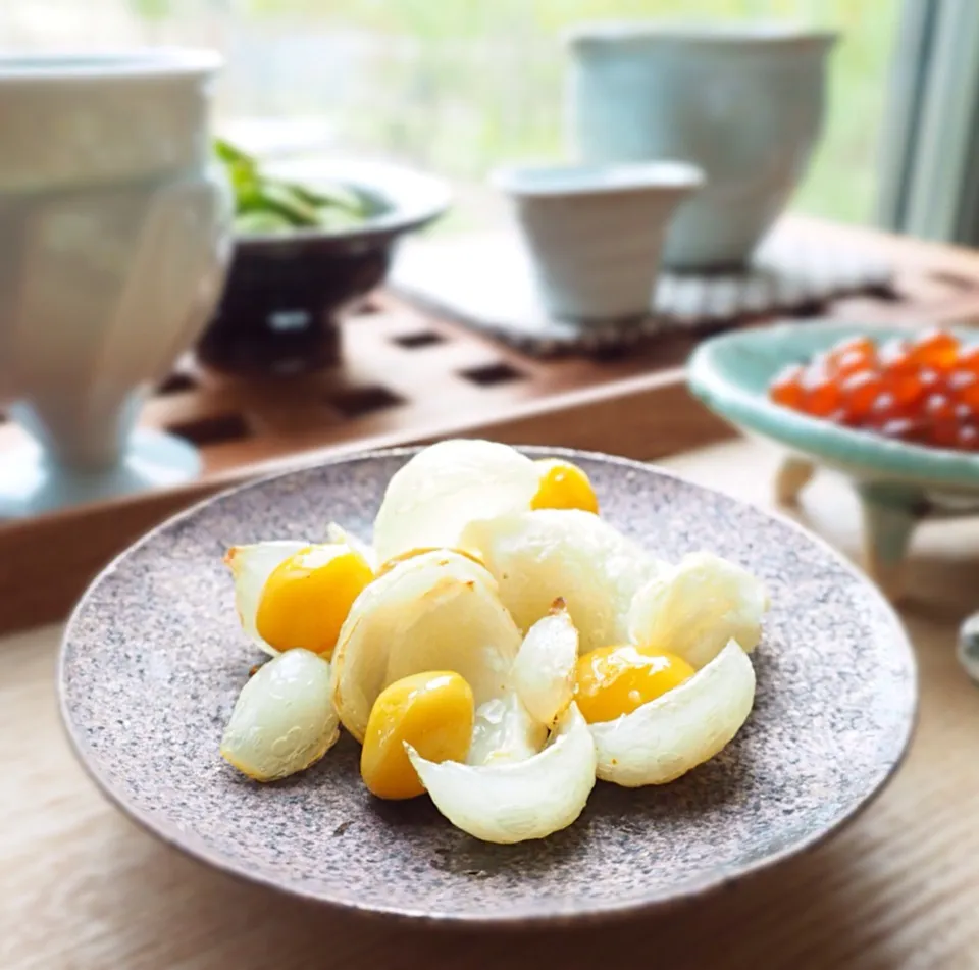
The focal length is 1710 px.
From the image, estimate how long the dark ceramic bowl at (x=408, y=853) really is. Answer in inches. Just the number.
6.6
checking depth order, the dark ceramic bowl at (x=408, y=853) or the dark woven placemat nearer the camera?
dark ceramic bowl
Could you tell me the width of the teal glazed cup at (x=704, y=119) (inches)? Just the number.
3.5
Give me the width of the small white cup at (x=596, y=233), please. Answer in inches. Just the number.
2.3
